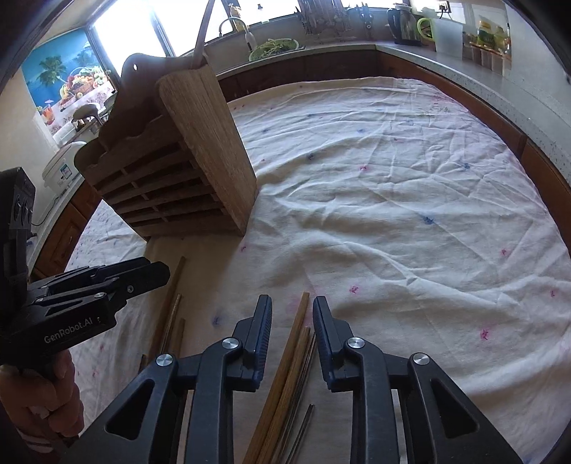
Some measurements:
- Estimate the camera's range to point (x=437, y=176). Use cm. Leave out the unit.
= 16.3
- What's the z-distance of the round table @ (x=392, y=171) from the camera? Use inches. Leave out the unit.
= 7.1
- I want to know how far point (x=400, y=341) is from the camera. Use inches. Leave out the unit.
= 4.1
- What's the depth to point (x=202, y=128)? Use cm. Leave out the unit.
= 12.2
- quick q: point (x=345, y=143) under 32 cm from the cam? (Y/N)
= Y
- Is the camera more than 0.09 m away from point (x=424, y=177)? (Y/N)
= Y
